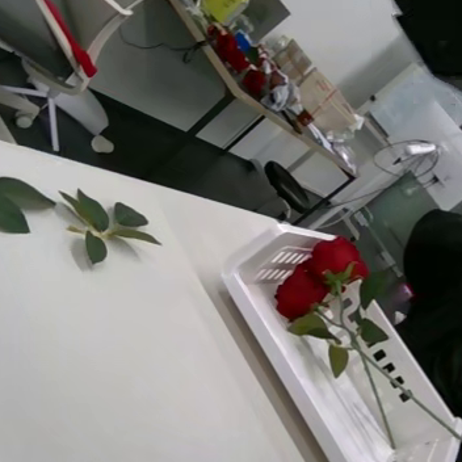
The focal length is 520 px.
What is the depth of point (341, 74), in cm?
366.4
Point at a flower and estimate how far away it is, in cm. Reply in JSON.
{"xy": [299, 293], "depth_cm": 76.9}
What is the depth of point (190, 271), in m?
0.671
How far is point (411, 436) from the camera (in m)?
0.798
